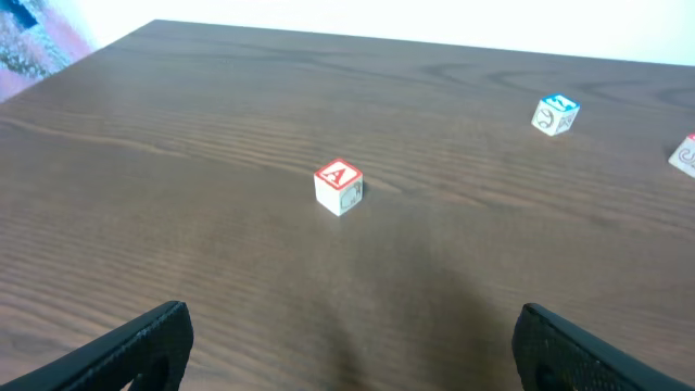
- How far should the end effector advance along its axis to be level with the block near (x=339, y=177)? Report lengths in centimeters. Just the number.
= 19.5
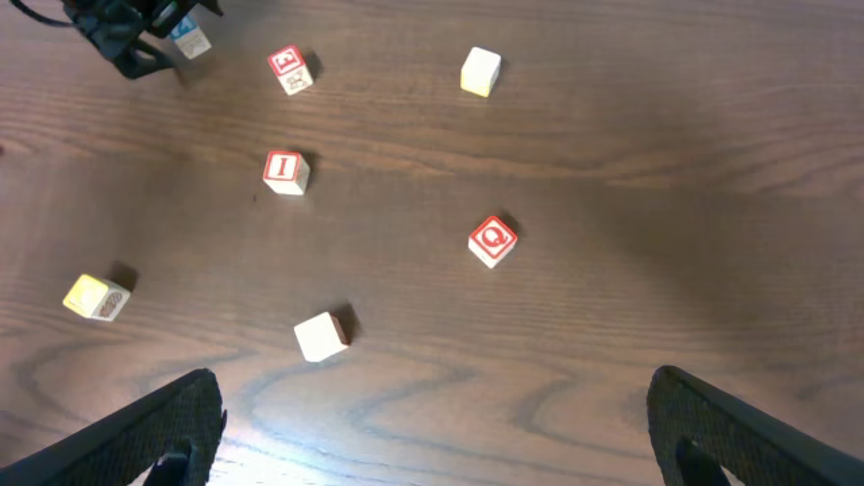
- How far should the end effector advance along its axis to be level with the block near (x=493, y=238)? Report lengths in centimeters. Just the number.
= 26.9
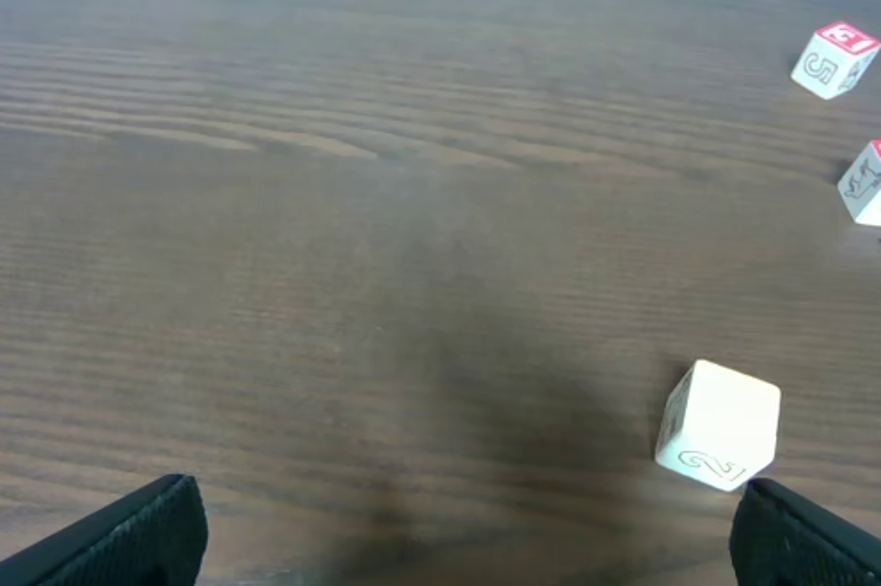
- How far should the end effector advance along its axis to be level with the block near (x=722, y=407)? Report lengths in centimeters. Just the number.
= 8.5
